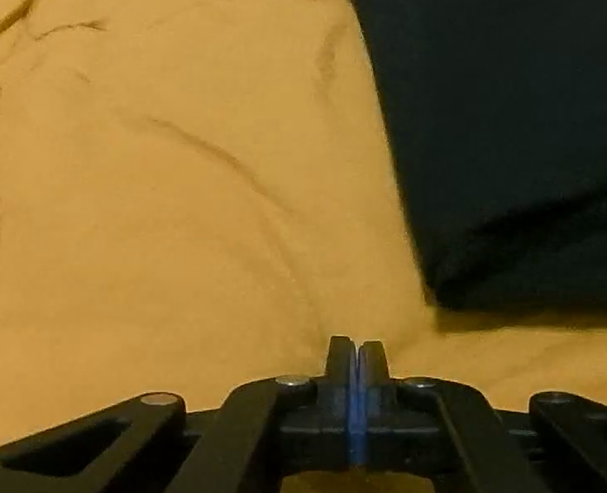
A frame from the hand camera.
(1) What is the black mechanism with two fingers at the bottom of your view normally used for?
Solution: It is used for grasping and holding objects.
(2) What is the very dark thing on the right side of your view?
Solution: It is a piece of dark cloth, which looks folded.
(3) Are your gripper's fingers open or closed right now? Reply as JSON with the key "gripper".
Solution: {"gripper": "closed"}
(4) Point x=100, y=251 is how far from the mustard-yellow bedspread seen at x=70, y=54?
Solution: 12.5 cm
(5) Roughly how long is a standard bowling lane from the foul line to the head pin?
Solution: It is 60 feet, or about 18.3 metres, from the foul line to the head pin.
